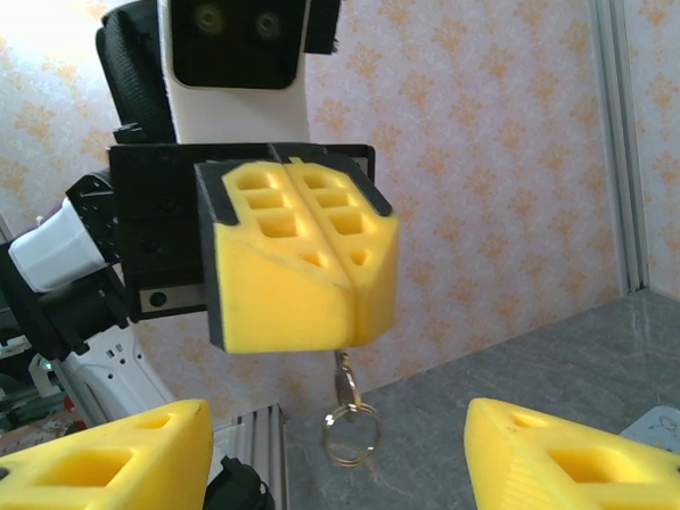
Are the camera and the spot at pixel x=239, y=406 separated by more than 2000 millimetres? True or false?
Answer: false
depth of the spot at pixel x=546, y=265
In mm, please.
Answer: Looks like 843 millimetres.
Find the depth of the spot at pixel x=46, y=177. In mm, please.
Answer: About 668 millimetres from the camera.
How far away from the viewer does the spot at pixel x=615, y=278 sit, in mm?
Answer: I'd estimate 873 millimetres.
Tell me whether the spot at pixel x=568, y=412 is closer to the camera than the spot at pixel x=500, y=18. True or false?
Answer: true
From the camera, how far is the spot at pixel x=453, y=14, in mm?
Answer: I'd say 697 millimetres.
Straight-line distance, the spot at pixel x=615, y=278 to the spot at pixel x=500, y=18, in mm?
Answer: Looks like 538 millimetres.
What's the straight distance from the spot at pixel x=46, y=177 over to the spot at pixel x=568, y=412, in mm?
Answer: approx 832 millimetres
